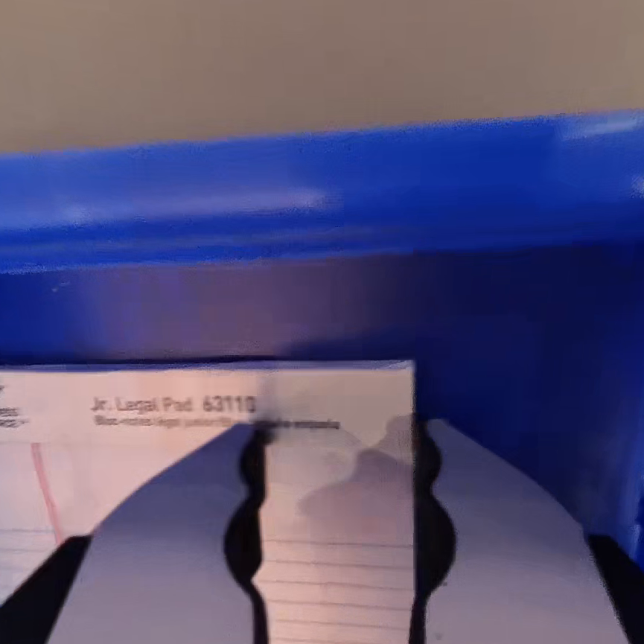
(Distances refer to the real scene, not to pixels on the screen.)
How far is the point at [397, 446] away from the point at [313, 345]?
3.1 cm
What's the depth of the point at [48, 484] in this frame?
15.8 cm
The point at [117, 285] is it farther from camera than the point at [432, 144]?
yes
